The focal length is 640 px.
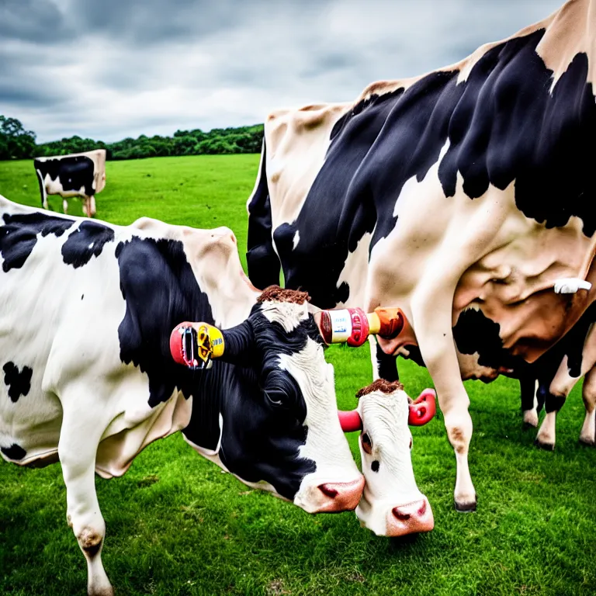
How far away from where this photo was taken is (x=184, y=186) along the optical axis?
20844 mm

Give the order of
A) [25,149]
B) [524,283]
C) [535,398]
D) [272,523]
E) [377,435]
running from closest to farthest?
[377,435] < [524,283] < [272,523] < [535,398] < [25,149]

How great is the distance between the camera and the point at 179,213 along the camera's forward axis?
16469mm

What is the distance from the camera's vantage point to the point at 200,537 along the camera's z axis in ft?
14.7

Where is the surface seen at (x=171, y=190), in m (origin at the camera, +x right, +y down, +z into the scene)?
(-3.96, -3.38, 20.16)

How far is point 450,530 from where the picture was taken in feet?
14.3

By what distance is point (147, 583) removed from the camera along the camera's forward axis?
3955 mm

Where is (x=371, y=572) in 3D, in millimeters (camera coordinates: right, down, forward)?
(456, 1705, 3988)

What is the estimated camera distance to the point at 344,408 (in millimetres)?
6547

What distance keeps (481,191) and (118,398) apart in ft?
7.66

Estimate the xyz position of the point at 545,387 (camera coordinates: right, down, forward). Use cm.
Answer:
(238, 86, 618)

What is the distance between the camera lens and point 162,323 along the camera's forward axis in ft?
11.2

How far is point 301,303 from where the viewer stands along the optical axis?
2.95 meters

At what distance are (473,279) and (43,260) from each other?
8.26 ft

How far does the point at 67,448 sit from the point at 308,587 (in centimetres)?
168

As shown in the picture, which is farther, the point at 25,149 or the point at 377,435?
the point at 25,149

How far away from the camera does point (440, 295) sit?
12.7 ft

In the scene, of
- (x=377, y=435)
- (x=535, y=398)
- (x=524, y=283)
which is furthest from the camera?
(x=535, y=398)

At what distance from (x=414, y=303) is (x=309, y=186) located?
1.71 meters

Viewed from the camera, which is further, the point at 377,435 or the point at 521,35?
the point at 521,35

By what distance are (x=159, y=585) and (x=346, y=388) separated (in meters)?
3.76

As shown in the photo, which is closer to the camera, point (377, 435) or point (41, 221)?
point (377, 435)

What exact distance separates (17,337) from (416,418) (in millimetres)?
2191
